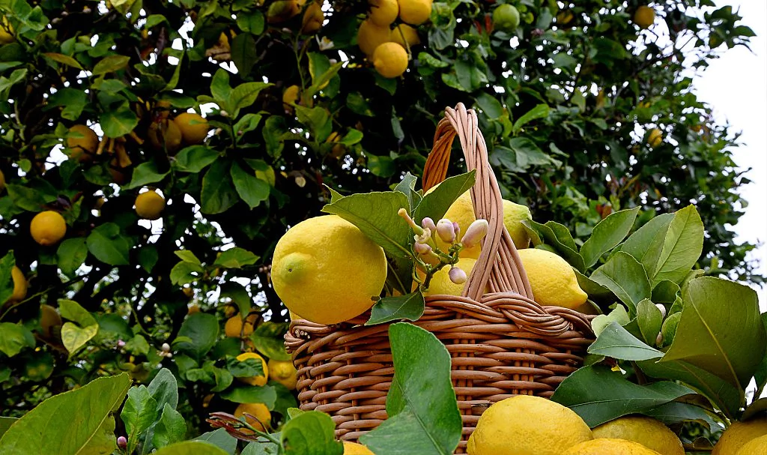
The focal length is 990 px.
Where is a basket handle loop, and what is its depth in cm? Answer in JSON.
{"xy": [483, 201], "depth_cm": 76.7}
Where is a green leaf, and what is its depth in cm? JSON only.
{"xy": [611, 394], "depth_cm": 64.8}
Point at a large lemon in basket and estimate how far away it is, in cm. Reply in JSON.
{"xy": [326, 270], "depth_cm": 66.6}
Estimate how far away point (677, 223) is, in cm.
79.3
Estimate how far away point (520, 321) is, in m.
0.714
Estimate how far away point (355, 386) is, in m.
0.739
